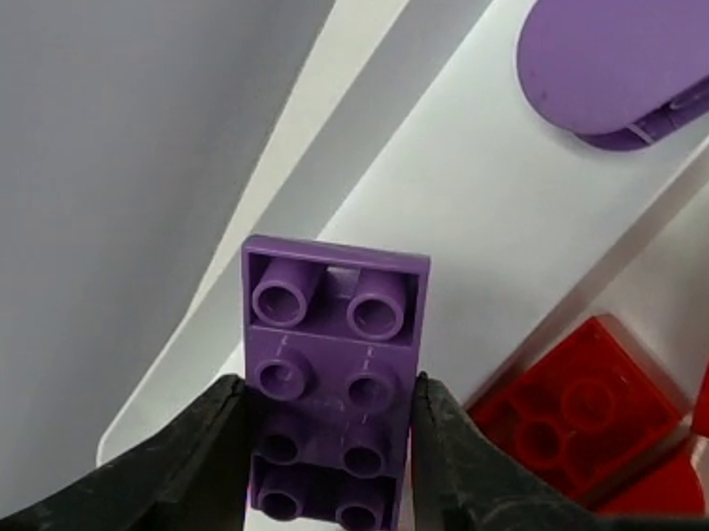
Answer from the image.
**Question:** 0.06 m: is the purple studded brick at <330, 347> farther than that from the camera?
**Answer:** Yep

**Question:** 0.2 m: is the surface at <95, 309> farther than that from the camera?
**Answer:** Yep

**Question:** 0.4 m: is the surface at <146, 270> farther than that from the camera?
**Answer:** Nope

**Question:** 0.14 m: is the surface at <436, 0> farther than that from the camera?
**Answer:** Yep

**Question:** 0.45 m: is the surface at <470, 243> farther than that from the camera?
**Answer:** Nope

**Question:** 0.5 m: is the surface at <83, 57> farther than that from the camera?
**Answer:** Nope

